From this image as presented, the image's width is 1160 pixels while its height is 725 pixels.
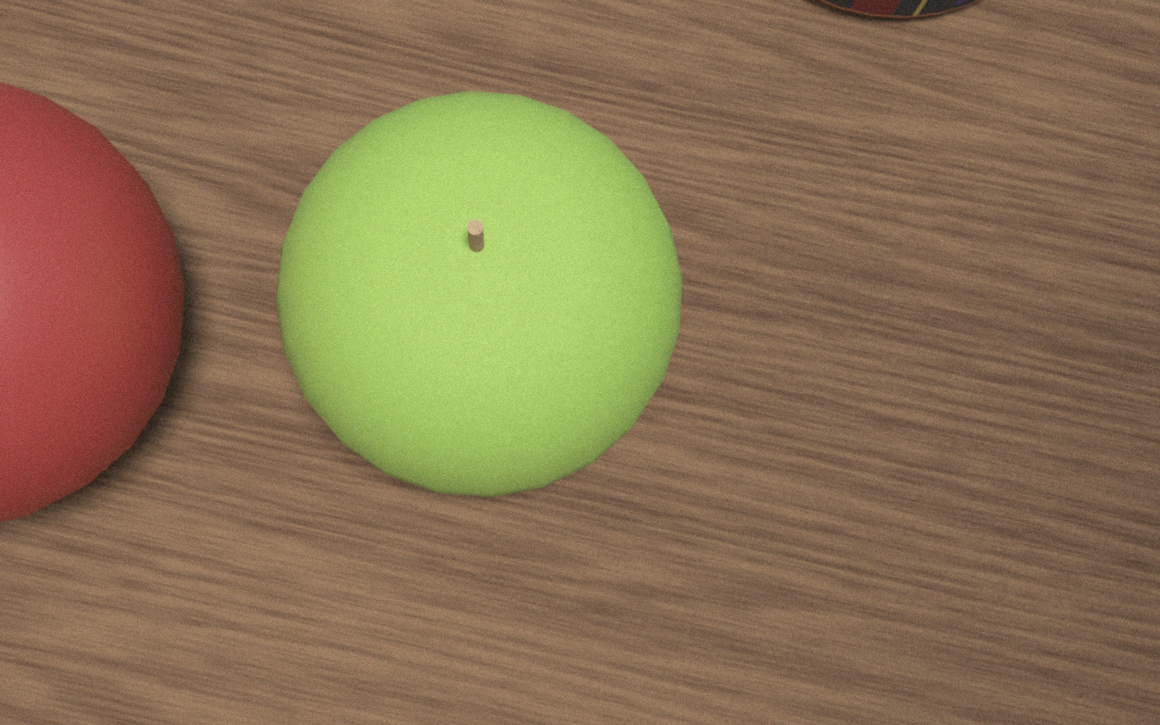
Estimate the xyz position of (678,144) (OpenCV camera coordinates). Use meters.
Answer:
(0.022, -0.048, 0.302)

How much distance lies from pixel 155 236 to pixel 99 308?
22mm

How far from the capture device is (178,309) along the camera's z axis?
0.253 meters

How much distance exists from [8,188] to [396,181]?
6.2cm

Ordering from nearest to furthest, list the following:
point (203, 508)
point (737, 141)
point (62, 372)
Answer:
1. point (62, 372)
2. point (203, 508)
3. point (737, 141)

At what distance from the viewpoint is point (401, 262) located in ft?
0.736

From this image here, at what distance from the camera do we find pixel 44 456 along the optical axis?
9.06 inches

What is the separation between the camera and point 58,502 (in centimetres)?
28.0

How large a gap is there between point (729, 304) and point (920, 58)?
72mm

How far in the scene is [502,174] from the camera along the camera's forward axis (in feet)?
0.748

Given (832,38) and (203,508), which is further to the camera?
(832,38)

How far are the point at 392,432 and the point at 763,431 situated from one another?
0.299ft

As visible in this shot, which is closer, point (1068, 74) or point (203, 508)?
point (203, 508)

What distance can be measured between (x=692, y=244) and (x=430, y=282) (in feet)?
0.294

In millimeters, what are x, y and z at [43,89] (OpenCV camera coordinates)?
(-116, -59, 297)

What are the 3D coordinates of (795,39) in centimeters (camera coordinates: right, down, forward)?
(4.8, -7.2, 30.8)

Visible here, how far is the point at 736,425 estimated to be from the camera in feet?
0.953

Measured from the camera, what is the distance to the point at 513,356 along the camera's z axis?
224mm

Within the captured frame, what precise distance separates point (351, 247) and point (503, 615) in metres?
0.091

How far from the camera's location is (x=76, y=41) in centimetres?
29.9

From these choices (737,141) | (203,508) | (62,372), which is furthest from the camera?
(737,141)

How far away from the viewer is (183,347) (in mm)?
288

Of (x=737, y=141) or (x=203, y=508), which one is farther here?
(x=737, y=141)
